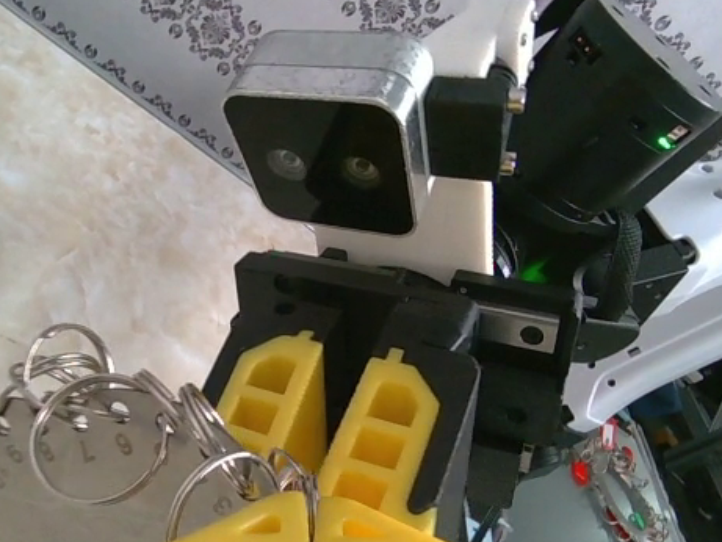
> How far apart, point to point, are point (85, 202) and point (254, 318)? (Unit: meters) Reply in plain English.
From point (85, 202) to point (254, 318) it is 0.352 meters.
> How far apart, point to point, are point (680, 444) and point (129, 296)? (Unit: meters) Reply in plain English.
From point (680, 444) to point (129, 296) it is 3.914 meters.
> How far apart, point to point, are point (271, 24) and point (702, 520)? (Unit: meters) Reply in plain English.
From point (271, 24) to point (702, 520) it is 3.844 meters.
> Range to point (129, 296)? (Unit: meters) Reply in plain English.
The z-distance from the camera to point (129, 296) is 0.435 meters.
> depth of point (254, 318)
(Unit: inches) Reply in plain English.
Point (254, 318) is at a depth of 6.5 inches.
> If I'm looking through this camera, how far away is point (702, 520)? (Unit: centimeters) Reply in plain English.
In this image, the depth of point (702, 520) is roughly 348.9 centimeters.
